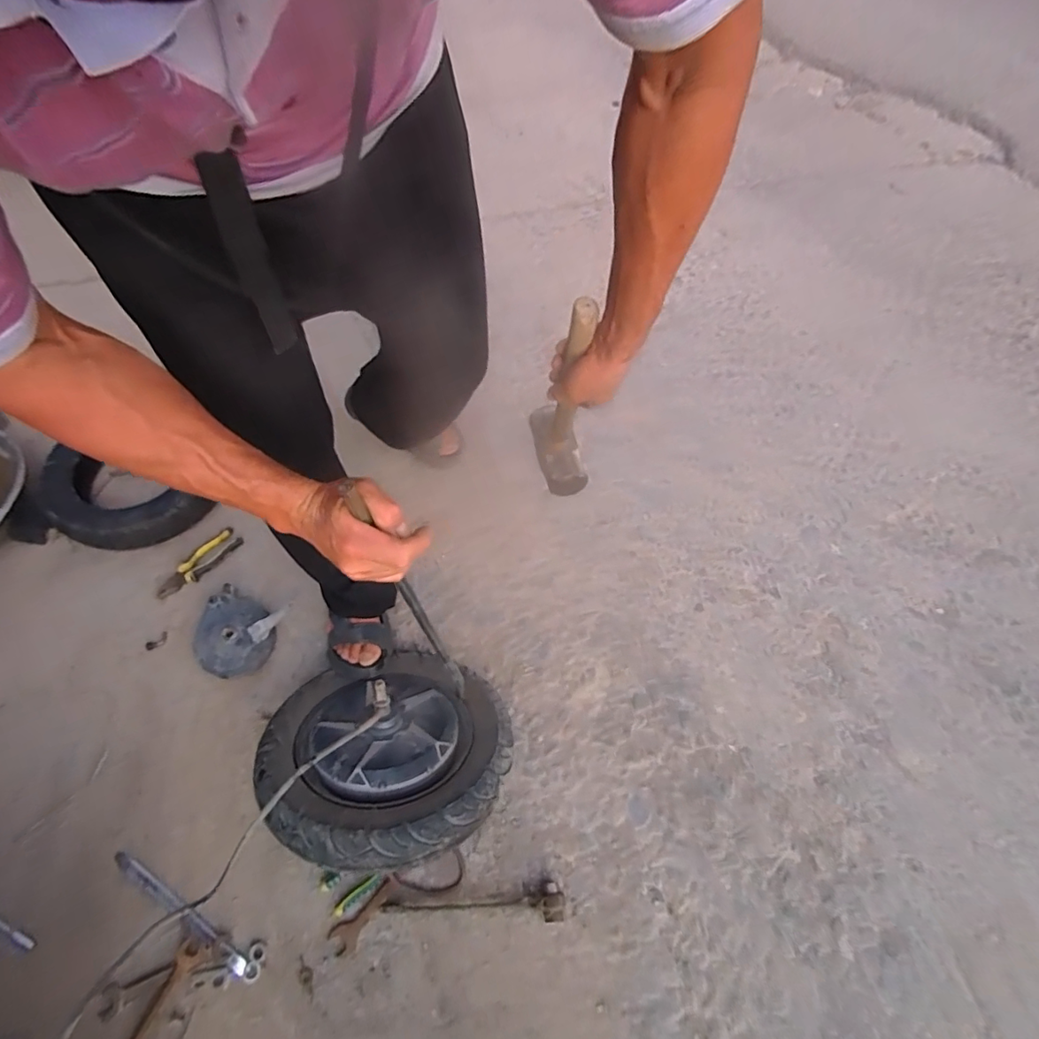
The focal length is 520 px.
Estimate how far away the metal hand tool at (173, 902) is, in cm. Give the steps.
Edges: (115, 863), (261, 967)
True size across the line of sight: about 27.7 cm
Size in pixels = sqrt((261 - 115)^2 + (967 - 863)^2) = 179 px
Depth = focal length * true size / size in pixels = 520 * 27.7 / 179 = 80.5 cm
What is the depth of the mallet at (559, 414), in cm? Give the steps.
Edges: (577, 298), (563, 496)
True size across the line of sight: about 25.6 cm
Size in pixels = sqrt((577 - 563)^2 + (496 - 298)^2) = 198 px
Depth = focal length * true size / size in pixels = 520 * 25.6 / 198 = 67.2 cm
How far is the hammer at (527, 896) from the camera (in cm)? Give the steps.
Edges: (384, 900), (566, 899)
True size across the line of sight: about 28.4 cm
Size in pixels = sqrt((566 - 384)^2 + (900 - 899)^2) = 182 px
Depth = focal length * true size / size in pixels = 520 * 28.4 / 182 = 81.1 cm
